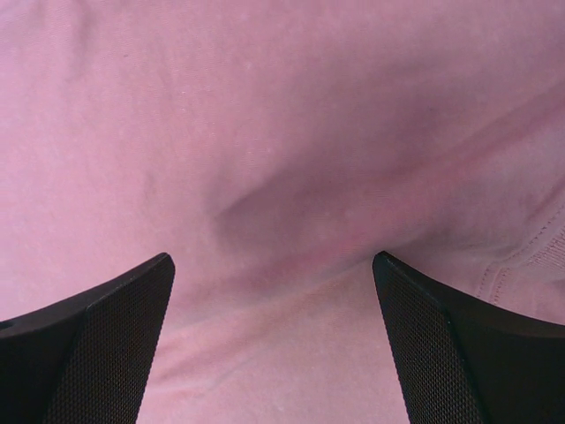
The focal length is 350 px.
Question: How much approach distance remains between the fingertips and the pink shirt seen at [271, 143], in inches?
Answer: 1.6 inches

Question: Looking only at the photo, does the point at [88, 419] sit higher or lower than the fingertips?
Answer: Lower

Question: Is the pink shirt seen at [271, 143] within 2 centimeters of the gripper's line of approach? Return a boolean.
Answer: False

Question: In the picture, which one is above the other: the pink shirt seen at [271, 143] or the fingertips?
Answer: The pink shirt seen at [271, 143]

